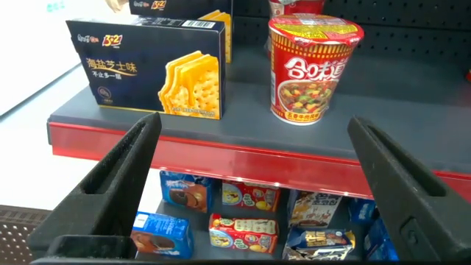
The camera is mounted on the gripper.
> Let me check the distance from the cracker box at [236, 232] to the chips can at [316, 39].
51 centimetres
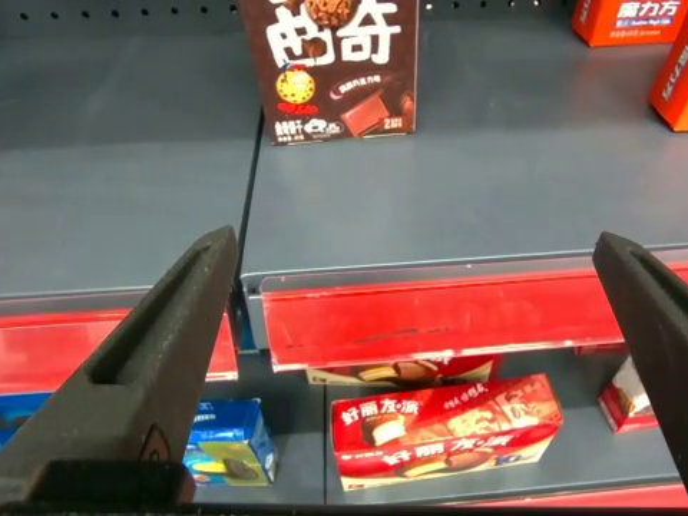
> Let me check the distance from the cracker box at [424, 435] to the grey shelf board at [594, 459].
24 centimetres
